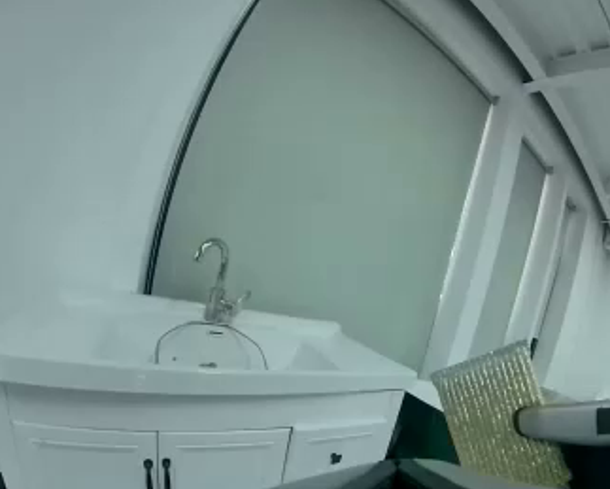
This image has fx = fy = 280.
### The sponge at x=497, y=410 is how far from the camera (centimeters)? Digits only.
15.8

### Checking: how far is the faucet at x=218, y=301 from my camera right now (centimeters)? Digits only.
96.0

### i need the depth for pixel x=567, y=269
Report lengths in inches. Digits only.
89.4

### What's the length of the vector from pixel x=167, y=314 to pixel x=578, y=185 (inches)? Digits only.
140.9

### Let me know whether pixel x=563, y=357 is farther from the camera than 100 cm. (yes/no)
yes

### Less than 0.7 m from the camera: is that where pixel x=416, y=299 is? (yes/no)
no

